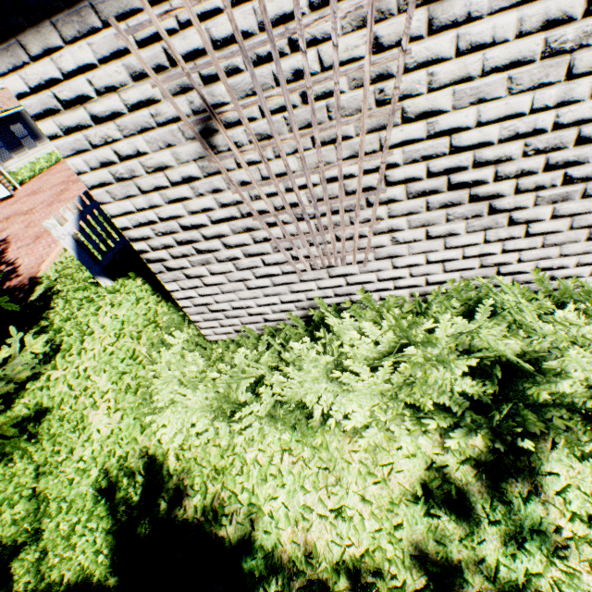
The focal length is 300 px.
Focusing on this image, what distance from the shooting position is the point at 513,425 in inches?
82.8

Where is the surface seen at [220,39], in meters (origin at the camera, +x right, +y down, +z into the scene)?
(-0.38, -1.29, 1.48)

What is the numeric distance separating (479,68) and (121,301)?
561 centimetres

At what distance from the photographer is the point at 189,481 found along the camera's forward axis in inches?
119

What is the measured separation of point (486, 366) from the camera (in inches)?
84.0

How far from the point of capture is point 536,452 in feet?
7.39

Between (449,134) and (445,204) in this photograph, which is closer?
(449,134)

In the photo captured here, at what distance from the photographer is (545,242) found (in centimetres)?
208

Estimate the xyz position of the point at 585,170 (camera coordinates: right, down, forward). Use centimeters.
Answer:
(169, -73, 173)

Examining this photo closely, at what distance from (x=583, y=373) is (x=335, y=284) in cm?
171

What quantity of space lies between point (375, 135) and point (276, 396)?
2.12 meters

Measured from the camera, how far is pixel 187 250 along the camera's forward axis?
2473 mm

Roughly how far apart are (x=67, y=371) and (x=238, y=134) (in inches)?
195

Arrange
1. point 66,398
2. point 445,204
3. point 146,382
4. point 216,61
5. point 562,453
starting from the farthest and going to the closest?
point 66,398
point 146,382
point 562,453
point 445,204
point 216,61

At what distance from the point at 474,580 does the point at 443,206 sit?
2669 mm

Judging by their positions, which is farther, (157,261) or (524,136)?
(157,261)

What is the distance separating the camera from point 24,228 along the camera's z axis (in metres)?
11.3

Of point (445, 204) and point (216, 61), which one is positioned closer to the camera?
point (216, 61)

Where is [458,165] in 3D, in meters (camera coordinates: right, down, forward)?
(0.98, -0.79, 1.78)

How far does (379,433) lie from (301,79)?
7.73 feet

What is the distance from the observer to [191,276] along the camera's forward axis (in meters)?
2.68

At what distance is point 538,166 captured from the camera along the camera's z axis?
1742 mm

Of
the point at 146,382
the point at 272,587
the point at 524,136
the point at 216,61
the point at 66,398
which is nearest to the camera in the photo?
the point at 216,61
